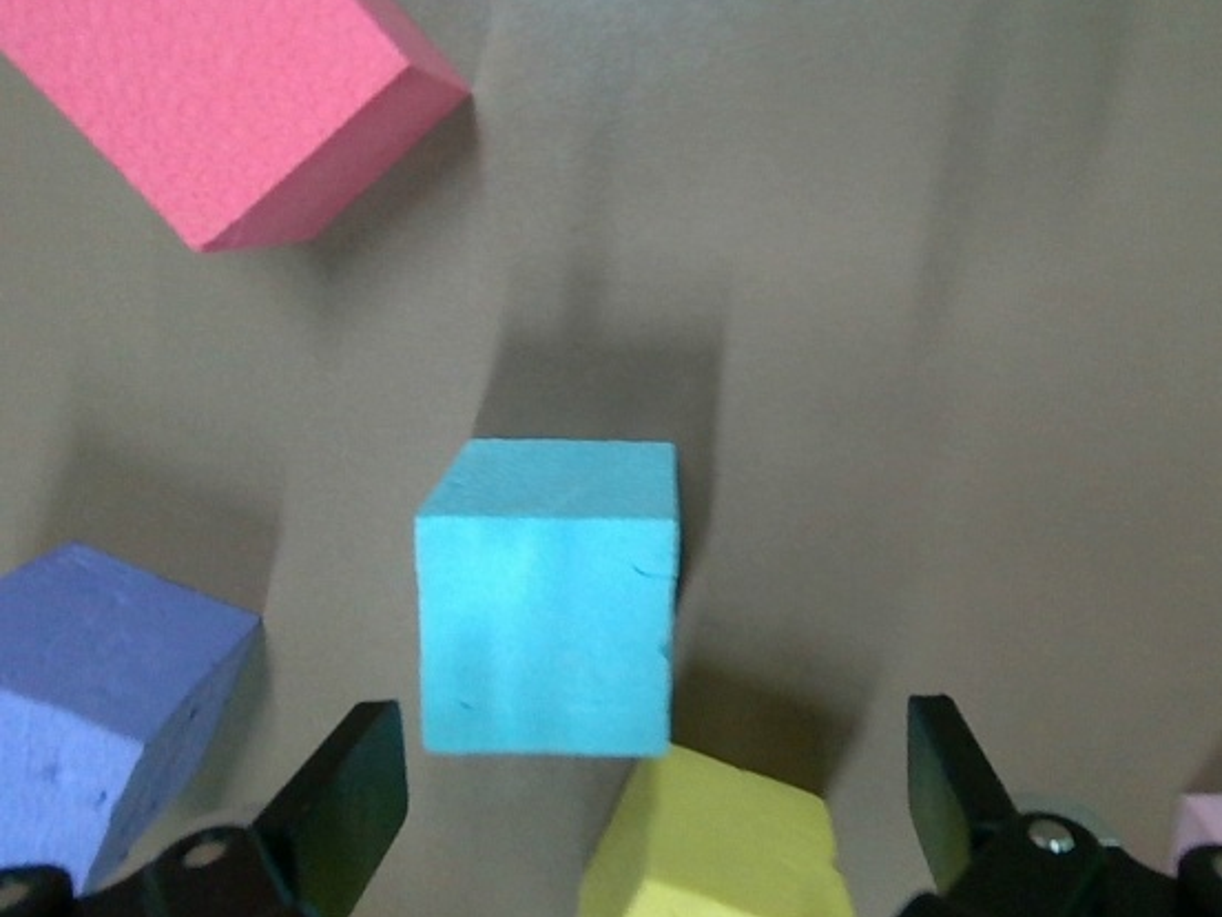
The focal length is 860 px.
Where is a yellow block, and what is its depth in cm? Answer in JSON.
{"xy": [720, 849], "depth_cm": 23.6}
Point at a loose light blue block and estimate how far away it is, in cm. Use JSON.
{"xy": [547, 594], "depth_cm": 19.5}
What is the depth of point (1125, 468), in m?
0.255
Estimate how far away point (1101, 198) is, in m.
0.235
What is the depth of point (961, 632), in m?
0.266
